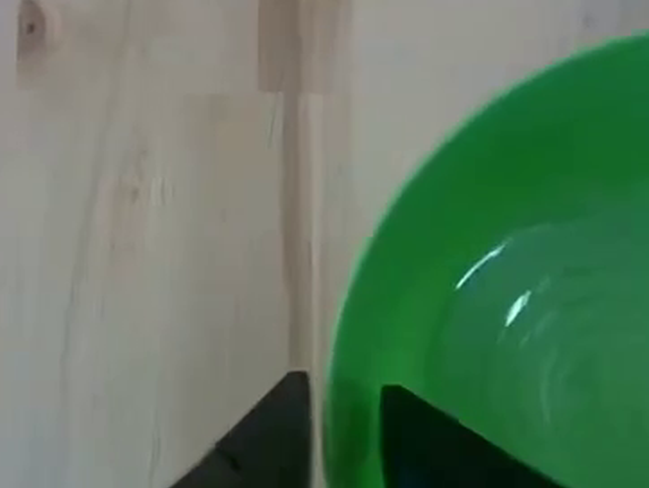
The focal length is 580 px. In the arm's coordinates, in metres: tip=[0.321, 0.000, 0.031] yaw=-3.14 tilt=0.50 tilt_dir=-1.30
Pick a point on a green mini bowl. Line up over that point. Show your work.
Green mini bowl: pixel (603, 298)
Where the gripper would land: (345, 408)
Error right in the image ≈ 0.055 m
Error up in the image ≈ 0.023 m
Image right, in the arm's axes = (cos(yaw), sin(yaw)) = (cos(-3.14), sin(-3.14)) = (-1.000, -0.002)
Image up, in the arm's axes = (-sin(yaw), cos(yaw)) = (0.002, -1.000)
Move = error right × image right + error up × image up = 0.055 × (-1.000, -0.002) + 0.023 × (0.002, -1.000) = (-0.055, -0.023) m
Target = tip + move = (0.321, 0.000) + (-0.055, -0.023) = (0.266, -0.023) m
Distance to move = √((-0.055)² + (-0.023)²) = 0.060 m
Lined up before the move (within 0.02 m)? 0.060 ≥ 0.02, so no
